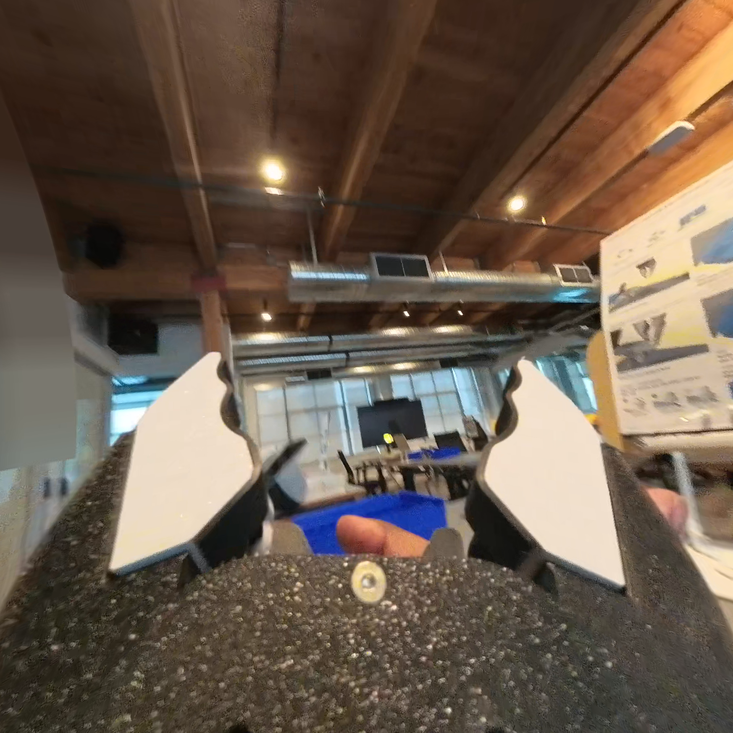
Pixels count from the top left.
Prompt: Kindly provide the distance between point (122, 409) and point (666, 310).
[a] 10.6ft
[b] 33.4ft
[c] 18.9ft
Response: [c]

Prompt: Kindly provide the distance between point (383, 490) and point (261, 158).
[a] 13.8ft
[b] 64.2ft
[c] 29.7ft
Response: [a]

Prompt: Kindly provide the distance between point (94, 443) and point (256, 307).
[a] 8.5ft
[b] 26.0ft
[c] 14.8ft
[d] 45.6ft
Response: [a]

Prompt: Is point (666, 310) farther from the camera than point (383, 490)?
[a] No
[b] Yes
Response: [a]

Prompt: Quick one: how much further out is point (122, 409) than point (713, 557)?
[a] 6.8ft
[b] 13.4ft
[c] 52.2ft
[d] 26.5ft
Response: [b]

